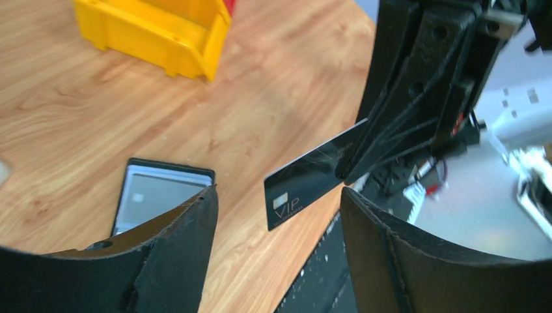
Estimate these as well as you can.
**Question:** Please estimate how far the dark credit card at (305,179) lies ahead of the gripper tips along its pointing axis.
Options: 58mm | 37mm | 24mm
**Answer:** 24mm

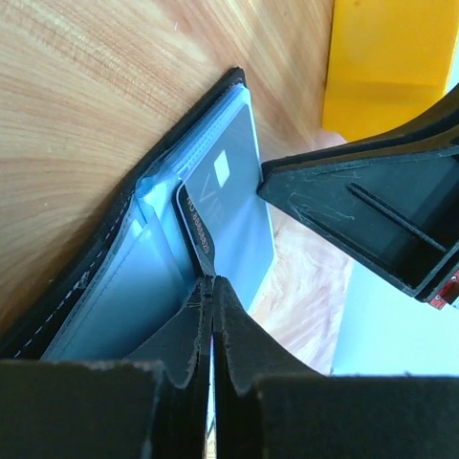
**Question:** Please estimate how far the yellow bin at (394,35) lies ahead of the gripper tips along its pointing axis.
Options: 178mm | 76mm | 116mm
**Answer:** 178mm

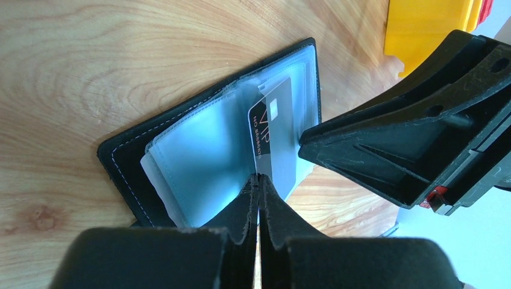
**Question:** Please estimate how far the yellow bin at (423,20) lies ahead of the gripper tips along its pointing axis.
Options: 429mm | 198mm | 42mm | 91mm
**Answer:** 198mm

